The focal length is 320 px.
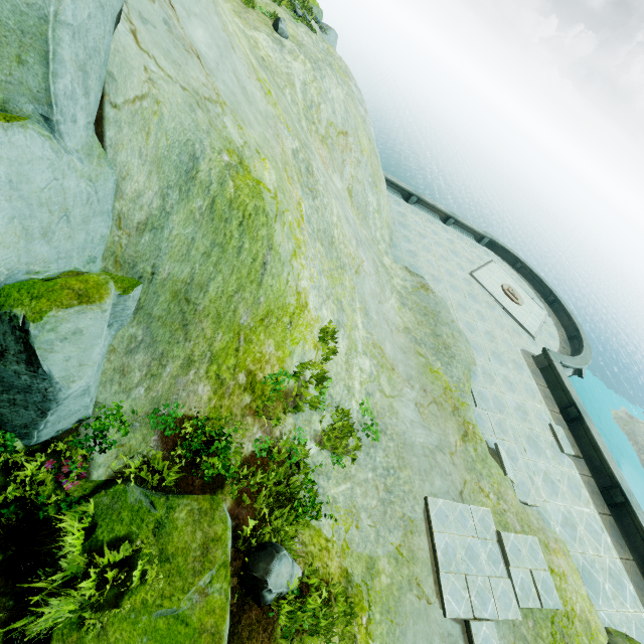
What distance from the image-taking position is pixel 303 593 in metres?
5.43

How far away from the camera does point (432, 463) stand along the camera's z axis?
31.3 feet

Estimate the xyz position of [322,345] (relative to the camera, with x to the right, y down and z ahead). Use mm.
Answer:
(12, 579, 7887)

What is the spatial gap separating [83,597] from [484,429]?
12582mm

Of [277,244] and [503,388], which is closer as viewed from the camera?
[277,244]

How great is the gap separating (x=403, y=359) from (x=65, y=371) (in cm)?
988

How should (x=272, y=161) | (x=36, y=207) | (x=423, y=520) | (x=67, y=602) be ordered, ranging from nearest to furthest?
1. (x=36, y=207)
2. (x=67, y=602)
3. (x=272, y=161)
4. (x=423, y=520)

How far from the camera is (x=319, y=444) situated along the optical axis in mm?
7582

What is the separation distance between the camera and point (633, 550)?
1241cm

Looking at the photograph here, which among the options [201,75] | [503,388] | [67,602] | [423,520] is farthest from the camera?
[503,388]

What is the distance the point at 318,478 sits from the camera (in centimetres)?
734

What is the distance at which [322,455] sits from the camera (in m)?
7.73

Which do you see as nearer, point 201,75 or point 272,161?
point 201,75

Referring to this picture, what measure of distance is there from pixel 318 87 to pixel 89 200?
1152 cm

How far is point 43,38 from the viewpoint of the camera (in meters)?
2.79

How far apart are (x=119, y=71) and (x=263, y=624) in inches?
303

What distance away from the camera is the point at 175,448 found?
5.67m

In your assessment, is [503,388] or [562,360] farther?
[562,360]

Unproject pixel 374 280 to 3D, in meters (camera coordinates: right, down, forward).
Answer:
(2.03, -1.60, 12.38)

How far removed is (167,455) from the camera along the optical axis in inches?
229

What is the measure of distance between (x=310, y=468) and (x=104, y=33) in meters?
7.54

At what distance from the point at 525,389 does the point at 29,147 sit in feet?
62.0

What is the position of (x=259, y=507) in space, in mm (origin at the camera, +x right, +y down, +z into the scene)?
(-1145, 3381, 5863)
